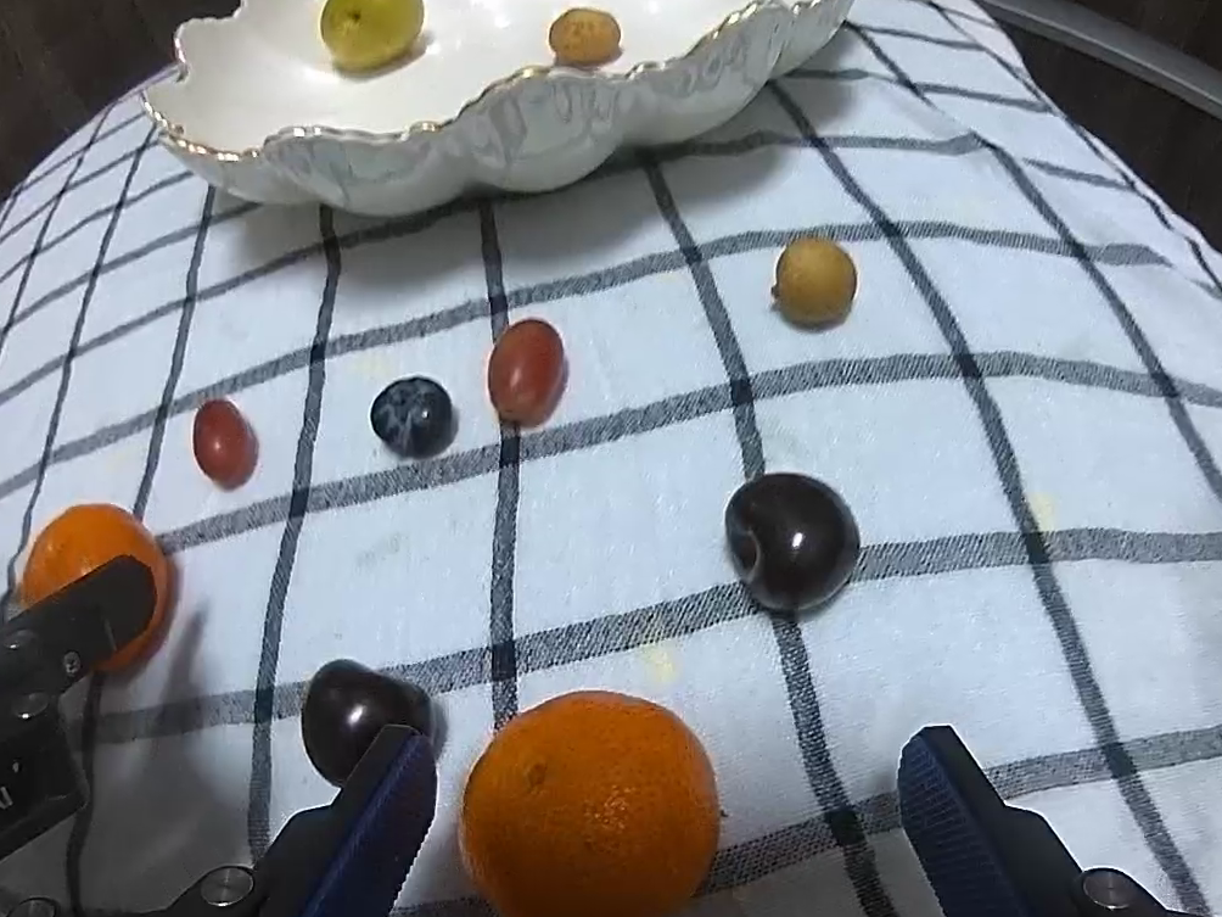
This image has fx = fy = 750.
Real-world size check: the green round fruit at x=368, y=26 or the small tan fruit at x=814, y=290, which is smaller? small tan fruit
Is the width of the dark cherry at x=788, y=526 greater than 60 mm? Write 1 for yes and 0 for no. 0
Seen from the wrist camera, is moving the small tan fruit at x=814, y=290 toward the blue-checked cloth at x=1126, y=526 a move to the right or to the left? right
Moving the green round fruit at x=368, y=26 toward the small tan fruit at x=814, y=290: up or down, as seen in the picture? down
Which way must the green round fruit at x=368, y=26 move to reach the small tan fruit at x=814, y=290, left or right? right
Picture-wise, does getting the small tan fruit at x=814, y=290 to the blue-checked cloth at x=1126, y=526 require moving it down or up? down
